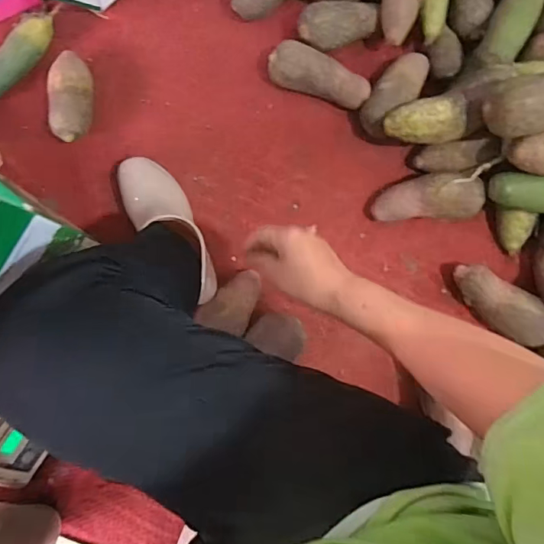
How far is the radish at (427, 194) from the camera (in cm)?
68.8
